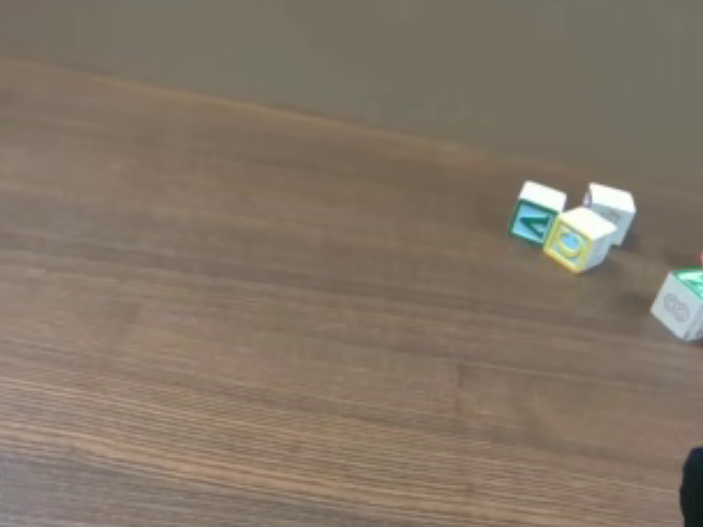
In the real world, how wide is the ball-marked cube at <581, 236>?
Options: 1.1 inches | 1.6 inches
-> 1.6 inches
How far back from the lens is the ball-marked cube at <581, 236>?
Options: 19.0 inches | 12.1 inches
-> 19.0 inches
